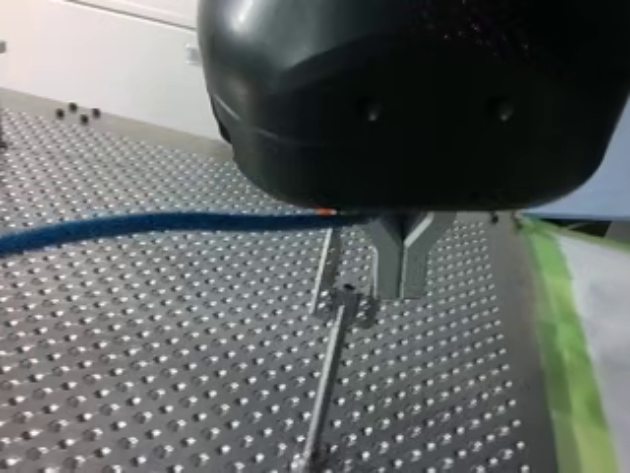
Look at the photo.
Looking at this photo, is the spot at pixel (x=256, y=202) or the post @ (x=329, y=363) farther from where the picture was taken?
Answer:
It's the spot at pixel (x=256, y=202).
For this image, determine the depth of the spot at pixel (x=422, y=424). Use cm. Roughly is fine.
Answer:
Its depth is about 38 cm.
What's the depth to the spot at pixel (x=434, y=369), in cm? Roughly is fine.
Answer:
Around 43 cm.
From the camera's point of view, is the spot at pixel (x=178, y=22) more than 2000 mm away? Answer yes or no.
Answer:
no
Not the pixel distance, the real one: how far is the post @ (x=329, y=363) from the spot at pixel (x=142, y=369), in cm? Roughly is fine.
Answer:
It comes to 14 cm.
